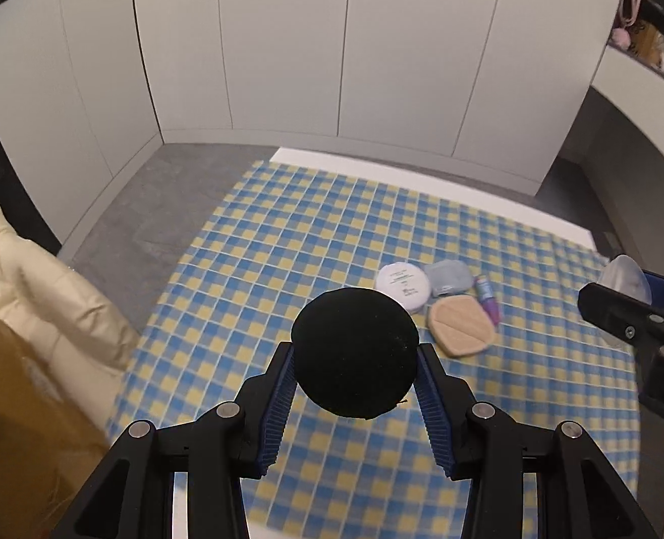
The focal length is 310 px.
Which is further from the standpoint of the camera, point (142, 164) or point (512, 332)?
point (142, 164)

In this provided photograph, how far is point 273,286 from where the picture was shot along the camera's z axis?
313mm

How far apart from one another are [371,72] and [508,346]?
1.013 meters

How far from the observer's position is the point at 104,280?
2.797 feet

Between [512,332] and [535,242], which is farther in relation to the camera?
[535,242]

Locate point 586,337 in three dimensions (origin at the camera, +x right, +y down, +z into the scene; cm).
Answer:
(31.0, 8.3, 27.7)

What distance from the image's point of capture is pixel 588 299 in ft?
0.350

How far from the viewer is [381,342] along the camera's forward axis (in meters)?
0.116

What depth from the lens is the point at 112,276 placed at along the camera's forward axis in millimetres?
863

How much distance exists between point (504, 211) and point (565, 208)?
114.6cm

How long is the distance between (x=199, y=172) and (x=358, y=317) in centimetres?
125.7

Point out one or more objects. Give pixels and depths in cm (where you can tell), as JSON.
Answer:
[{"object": "round black puff", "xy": [354, 351], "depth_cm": 11.5}, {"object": "checked tablecloth", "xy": [305, 255], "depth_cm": 33.8}, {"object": "small purple tube", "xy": [488, 299], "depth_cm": 29.0}, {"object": "white round compact", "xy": [402, 279], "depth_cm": 30.3}, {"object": "pale blue case", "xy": [449, 277], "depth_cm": 31.0}, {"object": "cream cushion", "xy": [28, 286]}]

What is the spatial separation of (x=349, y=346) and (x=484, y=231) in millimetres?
332

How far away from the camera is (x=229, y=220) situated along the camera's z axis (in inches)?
14.50

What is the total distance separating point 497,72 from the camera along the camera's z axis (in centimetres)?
79.1

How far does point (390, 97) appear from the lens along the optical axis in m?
0.991

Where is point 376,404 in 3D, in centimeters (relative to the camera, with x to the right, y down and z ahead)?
(1.7, 5.3, 11.2)

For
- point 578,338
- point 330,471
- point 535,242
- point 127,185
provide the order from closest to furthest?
point 330,471 → point 578,338 → point 535,242 → point 127,185
